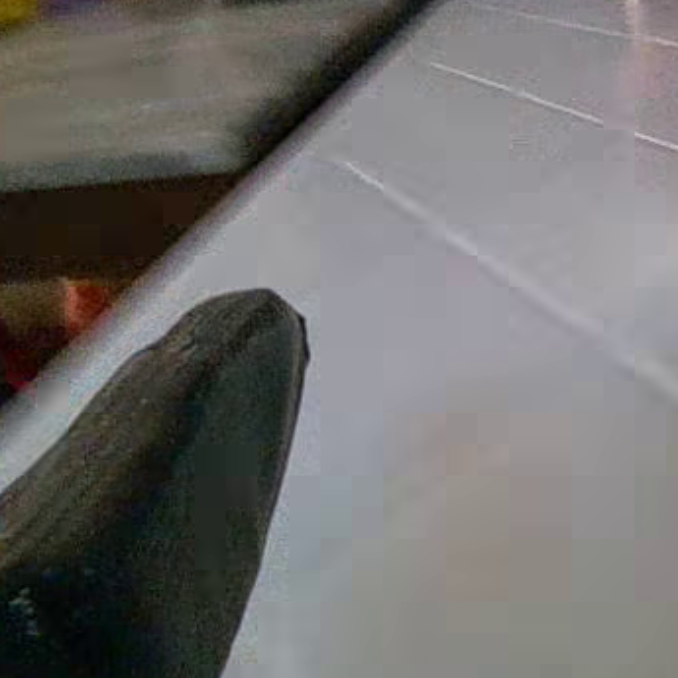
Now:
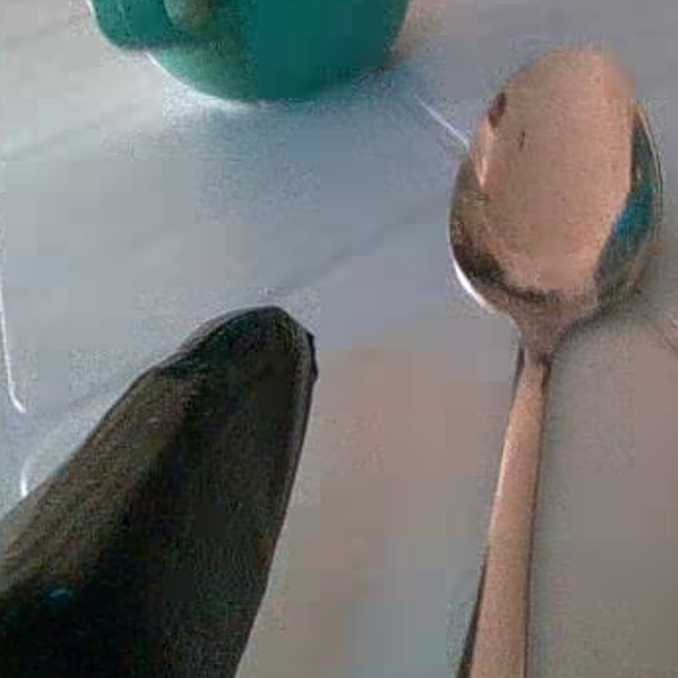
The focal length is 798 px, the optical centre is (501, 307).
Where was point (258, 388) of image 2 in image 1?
on the gripper
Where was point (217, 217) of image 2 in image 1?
out of view
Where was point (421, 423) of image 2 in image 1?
out of view
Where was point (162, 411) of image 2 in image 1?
on the gripper
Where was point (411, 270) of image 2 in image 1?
out of view
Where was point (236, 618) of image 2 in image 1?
on the gripper
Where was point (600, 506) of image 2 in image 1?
out of view
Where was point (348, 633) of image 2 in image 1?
out of view
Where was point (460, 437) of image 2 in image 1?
out of view
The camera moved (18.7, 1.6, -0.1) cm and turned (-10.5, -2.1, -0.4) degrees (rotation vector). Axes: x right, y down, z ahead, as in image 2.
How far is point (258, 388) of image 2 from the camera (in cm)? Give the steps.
In image 1: it moves with the camera, so can't triangulate
Depth by eye ≈ 8.2 cm
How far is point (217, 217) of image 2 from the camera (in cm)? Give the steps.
In image 1: out of view, so can't triangulate
Depth by eye ≈ 17.8 cm
